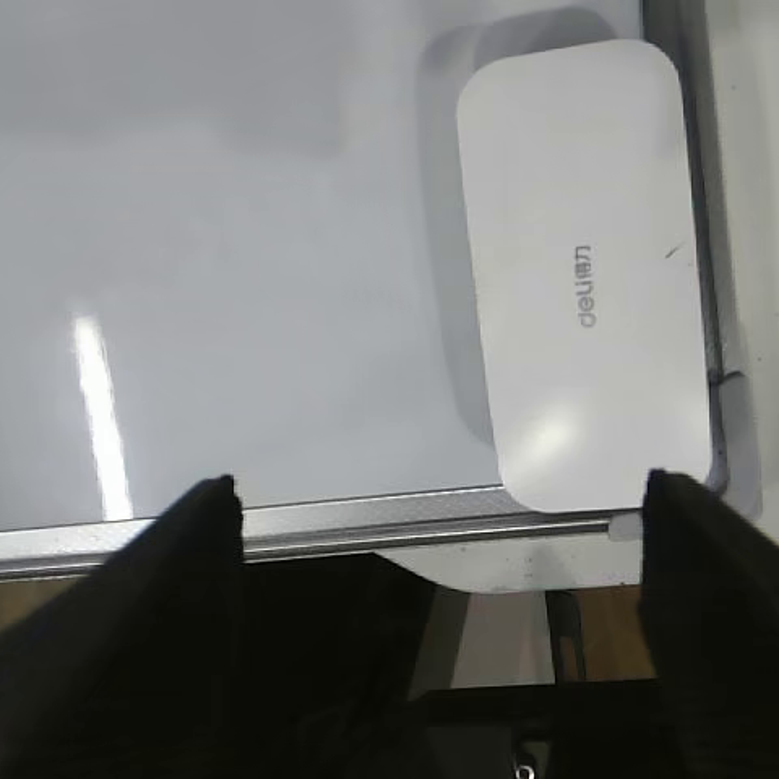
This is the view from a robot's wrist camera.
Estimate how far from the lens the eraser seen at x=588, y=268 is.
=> 22.0 centimeters
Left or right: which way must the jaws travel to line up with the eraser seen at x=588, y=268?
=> Right
